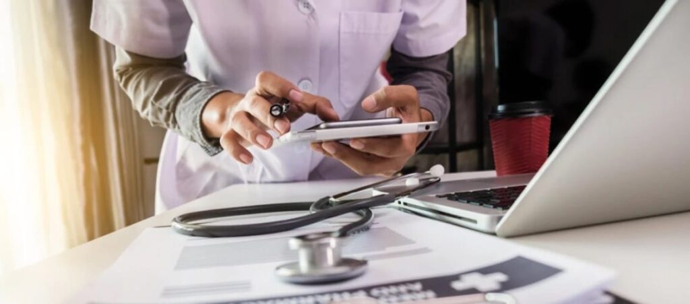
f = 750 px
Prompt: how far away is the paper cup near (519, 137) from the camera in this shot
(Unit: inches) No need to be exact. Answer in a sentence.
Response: Along the camera's viewing axis, the paper cup near (519, 137) is 41 in out.

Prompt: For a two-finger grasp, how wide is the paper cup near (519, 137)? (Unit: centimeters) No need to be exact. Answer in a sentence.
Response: Width-wise, the paper cup near (519, 137) comes in at 8 cm.

